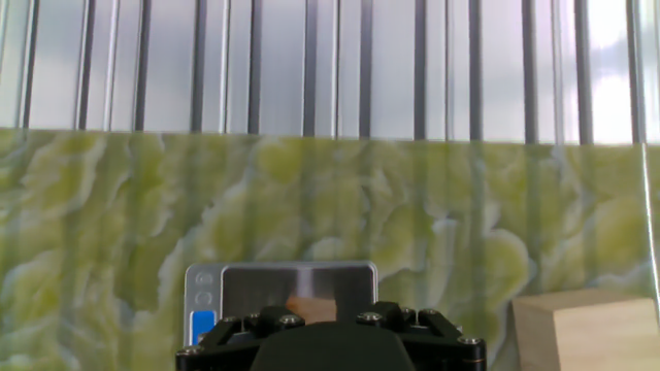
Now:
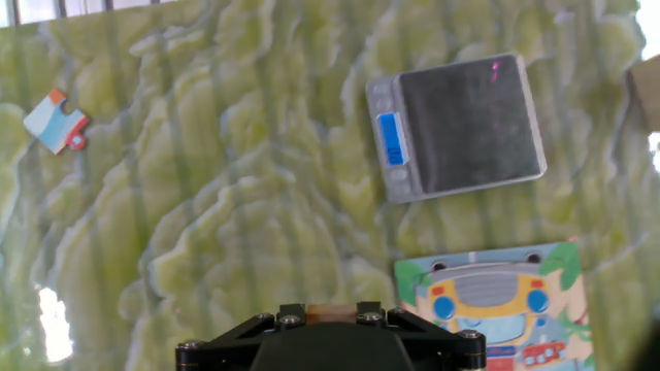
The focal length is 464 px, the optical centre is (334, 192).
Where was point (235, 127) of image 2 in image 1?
[22, 291]
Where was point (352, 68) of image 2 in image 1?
[180, 242]
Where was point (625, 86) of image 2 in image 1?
[503, 320]
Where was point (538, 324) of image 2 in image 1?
out of view
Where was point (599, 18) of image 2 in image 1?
[487, 231]
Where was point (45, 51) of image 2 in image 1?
out of view
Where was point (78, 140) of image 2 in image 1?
out of view
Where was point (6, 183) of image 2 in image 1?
out of view
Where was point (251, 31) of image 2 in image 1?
[67, 177]
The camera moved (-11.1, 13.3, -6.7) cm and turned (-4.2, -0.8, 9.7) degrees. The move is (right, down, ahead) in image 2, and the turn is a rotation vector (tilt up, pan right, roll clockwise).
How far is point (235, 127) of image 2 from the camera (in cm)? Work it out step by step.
Match in image 1: (22, 291)
Lens distortion: small
Without the rotation = (22, 291) rotated by (4.2, 0.8, -9.7) degrees = (54, 304)
Disparity in x = 54 - 235 = -181 px
Pixels from centre = 54 - 334 = -280 px
Depth = (focal length · move right - pixels from centre · move ahead) / disparity = (464 · (-11.1) - (-280) · (-6.7)) / (-181) = (-5150.4 - 1876) / (-181) = -7026.4 / (-181) = 38.8 cm
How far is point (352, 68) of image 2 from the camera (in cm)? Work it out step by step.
Match in image 1: (180, 242)
Lens distortion: small
Without the rotation = (180, 242) rotated by (4.2, 0.8, -9.7) degrees = (196, 232)
Disparity in y = 232 - 68 = 164 px
Pixels from centre = 232 - 192 = 40 px
Depth = (focal length · move down - pixels from centre · move ahead) / disparity = (464 · 13.3 - 40 · (-6.7)) / 164 = (6171.2 - (-268)) / 164 = 6439.2 / 164 = 39.3 cm
